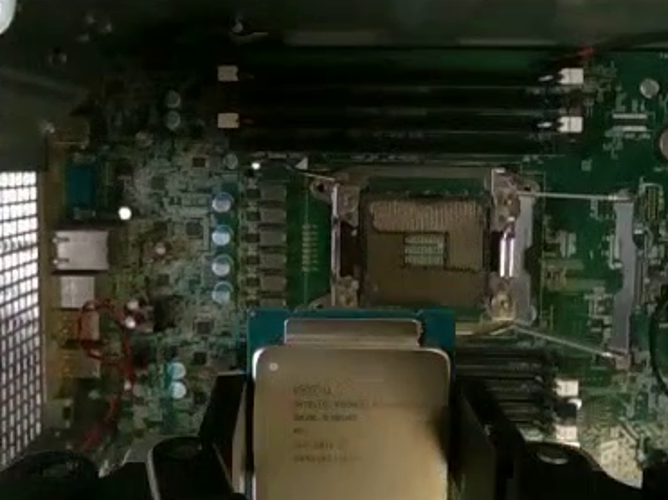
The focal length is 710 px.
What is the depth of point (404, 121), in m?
0.325
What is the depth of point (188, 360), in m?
0.337
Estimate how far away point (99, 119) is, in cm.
33.5
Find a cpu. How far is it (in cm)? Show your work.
Position in the image: (350, 430)
Edge pixels: (252, 426), (447, 426)
Apparent span = 447 - 252 = 195 px
True span: about 3.9 cm
Distance from the camera = focal length * true span / apparent span = 710 * 3.9 / 195 = 14.2 cm
